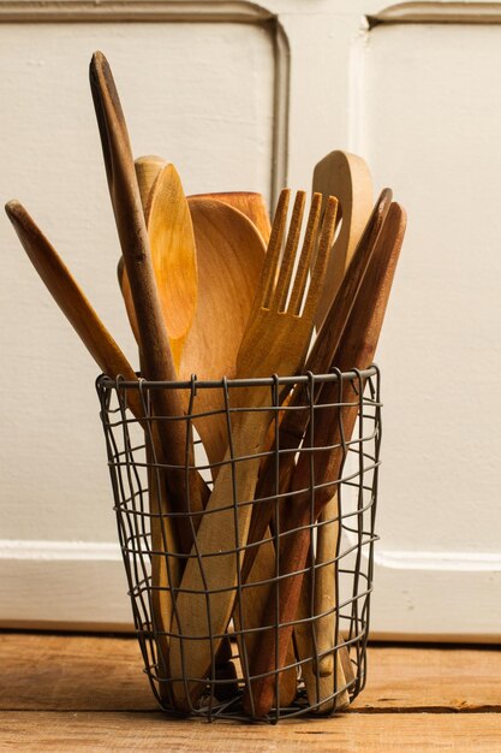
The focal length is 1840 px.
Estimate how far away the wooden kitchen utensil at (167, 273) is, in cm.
107.3
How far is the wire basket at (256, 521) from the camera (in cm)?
106.2
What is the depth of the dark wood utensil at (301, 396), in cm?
105.8
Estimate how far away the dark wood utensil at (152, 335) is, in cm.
101.7
